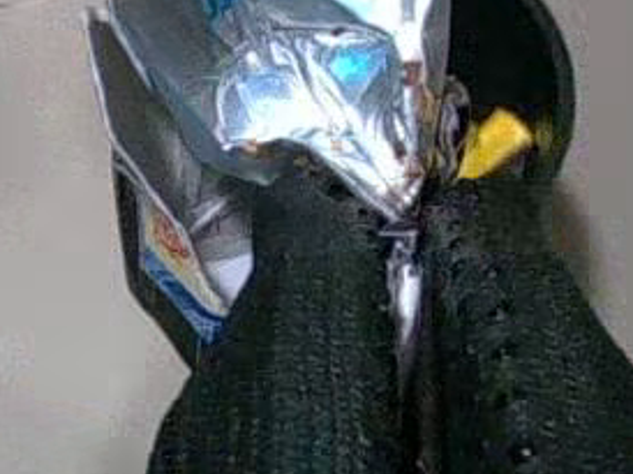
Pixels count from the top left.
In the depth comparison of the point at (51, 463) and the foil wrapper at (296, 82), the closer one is the foil wrapper at (296, 82).
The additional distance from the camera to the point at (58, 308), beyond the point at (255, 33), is 64 centimetres.
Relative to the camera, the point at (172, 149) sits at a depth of 12 centimetres.
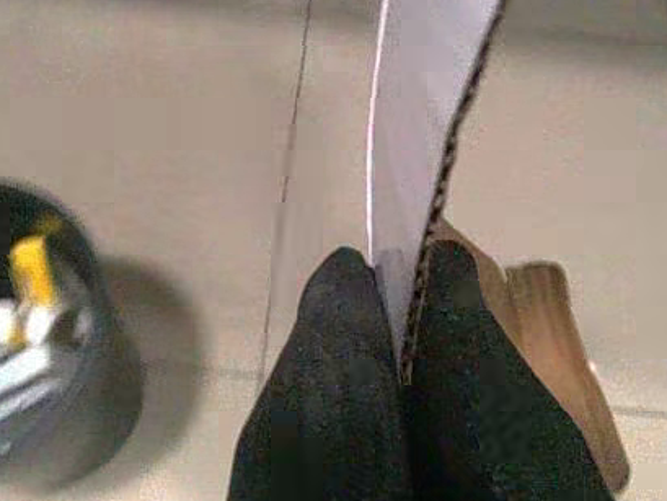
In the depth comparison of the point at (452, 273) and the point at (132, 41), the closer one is the point at (452, 273).
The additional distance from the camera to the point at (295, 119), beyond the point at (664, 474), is 15 centimetres.
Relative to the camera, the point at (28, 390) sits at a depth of 55 centimetres.
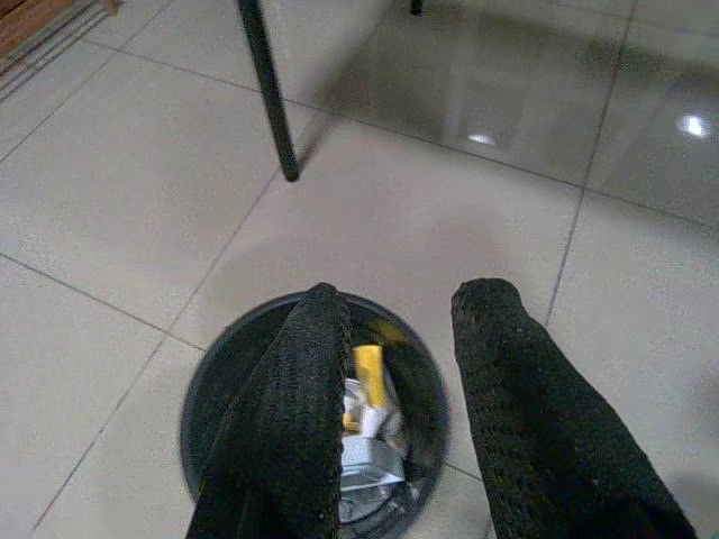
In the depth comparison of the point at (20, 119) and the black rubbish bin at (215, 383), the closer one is the black rubbish bin at (215, 383).
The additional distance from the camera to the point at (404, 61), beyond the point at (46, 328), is 24 centimetres.
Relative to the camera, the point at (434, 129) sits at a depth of 85 centimetres.
